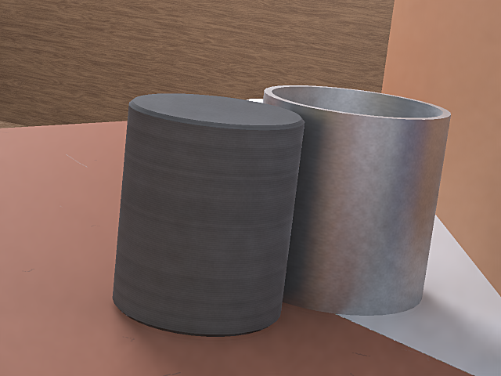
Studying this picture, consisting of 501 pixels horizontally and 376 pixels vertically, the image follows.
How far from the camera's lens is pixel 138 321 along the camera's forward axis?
35.4 cm

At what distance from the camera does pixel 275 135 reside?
339 mm

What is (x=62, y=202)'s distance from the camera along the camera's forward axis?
49.8cm

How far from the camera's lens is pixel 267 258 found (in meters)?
0.35

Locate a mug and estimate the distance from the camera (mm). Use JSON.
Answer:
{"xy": [362, 198], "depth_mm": 375}

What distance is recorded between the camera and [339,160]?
1.223 ft

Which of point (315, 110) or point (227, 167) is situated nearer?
point (227, 167)

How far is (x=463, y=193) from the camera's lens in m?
0.51

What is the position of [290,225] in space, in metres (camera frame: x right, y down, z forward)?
(0.014, 0.014, 0.364)

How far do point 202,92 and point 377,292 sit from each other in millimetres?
3721

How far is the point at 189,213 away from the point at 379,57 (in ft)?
11.44

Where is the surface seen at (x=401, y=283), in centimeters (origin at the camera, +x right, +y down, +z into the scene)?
(5.8, 3.7, 39.2)

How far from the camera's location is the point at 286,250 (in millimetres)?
363

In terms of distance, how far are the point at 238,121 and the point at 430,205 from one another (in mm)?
96

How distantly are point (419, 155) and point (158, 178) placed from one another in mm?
102

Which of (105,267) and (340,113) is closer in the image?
(340,113)

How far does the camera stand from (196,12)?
402.7cm

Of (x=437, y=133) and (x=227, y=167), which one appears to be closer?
(x=227, y=167)
